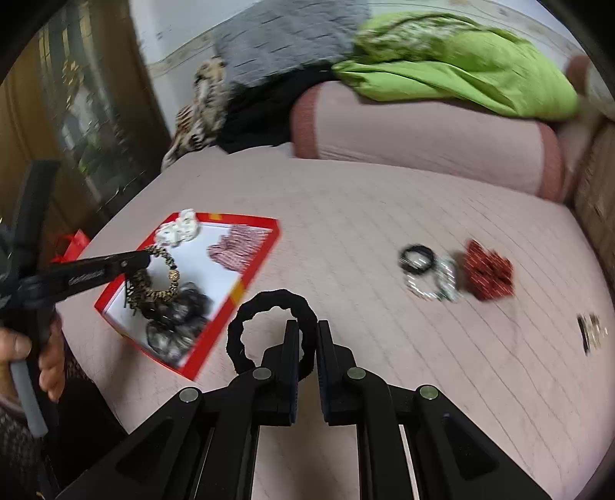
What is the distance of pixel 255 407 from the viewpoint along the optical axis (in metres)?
0.063

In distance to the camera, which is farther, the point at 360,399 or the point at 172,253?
the point at 172,253

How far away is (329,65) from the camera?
52.7 cm

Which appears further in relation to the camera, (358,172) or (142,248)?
(358,172)

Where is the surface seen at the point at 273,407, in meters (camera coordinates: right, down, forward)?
(-0.010, 0.045, 0.064)

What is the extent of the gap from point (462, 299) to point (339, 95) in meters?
0.563

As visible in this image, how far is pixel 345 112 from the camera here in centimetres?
50.3

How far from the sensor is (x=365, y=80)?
1.364ft

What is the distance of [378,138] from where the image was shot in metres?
0.504

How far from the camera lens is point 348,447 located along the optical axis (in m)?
0.165

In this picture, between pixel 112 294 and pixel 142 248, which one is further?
pixel 142 248

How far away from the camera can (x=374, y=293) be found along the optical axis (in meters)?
0.282

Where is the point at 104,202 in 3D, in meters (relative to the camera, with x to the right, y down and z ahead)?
(-0.966, -0.306, 0.811)

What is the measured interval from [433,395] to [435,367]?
0.593 feet

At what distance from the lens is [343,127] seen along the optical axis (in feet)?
1.724

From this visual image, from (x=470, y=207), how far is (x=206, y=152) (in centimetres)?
85.4

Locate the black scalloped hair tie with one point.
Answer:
(269, 304)

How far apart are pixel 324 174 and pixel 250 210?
19.2cm
